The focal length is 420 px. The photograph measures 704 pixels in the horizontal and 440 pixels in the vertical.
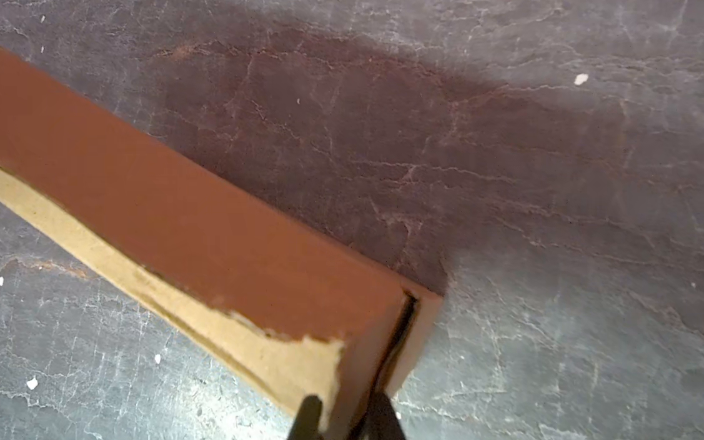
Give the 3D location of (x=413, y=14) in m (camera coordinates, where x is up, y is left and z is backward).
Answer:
(0.127, -0.040, -0.267)

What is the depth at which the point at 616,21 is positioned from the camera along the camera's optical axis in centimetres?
23.6

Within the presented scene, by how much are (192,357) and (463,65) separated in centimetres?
24.0

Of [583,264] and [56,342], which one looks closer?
[583,264]

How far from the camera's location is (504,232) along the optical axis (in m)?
0.237

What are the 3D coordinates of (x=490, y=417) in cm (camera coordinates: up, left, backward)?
(-9.3, -7.0, -22.7)

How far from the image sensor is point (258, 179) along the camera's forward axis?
0.911ft

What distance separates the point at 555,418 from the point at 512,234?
86mm

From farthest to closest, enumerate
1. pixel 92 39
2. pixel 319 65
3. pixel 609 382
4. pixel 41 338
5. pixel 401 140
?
pixel 92 39, pixel 41 338, pixel 319 65, pixel 401 140, pixel 609 382

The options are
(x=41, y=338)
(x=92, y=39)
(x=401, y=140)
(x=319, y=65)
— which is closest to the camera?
(x=401, y=140)

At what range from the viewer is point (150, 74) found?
312 millimetres

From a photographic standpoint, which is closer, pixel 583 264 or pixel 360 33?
pixel 583 264

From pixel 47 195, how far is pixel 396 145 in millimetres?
184

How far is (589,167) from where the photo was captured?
0.230m

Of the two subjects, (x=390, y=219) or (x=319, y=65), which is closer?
(x=390, y=219)

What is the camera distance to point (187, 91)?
30.1 cm

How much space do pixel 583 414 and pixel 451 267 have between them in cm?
8.8

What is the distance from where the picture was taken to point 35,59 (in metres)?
0.345

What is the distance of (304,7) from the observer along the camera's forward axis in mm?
287

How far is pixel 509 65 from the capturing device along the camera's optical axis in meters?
0.248

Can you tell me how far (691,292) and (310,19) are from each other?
0.867 ft

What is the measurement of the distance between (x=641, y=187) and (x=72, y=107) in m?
0.263

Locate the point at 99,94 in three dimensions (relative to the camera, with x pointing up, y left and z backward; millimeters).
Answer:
(95, 202, -322)
